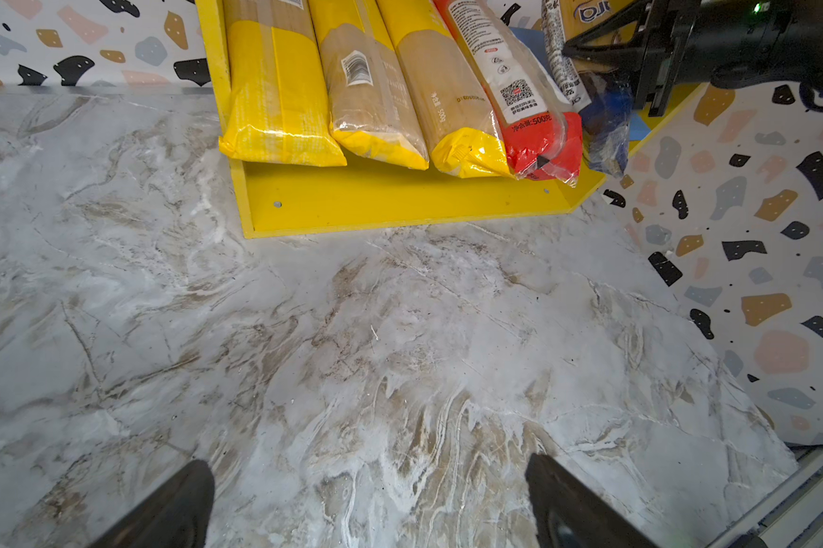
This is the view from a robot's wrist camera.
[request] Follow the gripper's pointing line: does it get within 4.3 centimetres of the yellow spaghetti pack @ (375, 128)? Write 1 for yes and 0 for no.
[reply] 0
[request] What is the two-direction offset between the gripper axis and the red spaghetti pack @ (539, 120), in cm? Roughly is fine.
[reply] It's 15 centimetres right and 9 centimetres up.
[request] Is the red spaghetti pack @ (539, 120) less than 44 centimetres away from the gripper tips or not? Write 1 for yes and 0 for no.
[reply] 1
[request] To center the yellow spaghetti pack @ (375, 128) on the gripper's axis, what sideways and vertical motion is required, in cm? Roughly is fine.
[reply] 1 centimetre right and 9 centimetres up.
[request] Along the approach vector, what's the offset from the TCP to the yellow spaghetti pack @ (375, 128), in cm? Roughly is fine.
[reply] 21 centimetres forward.
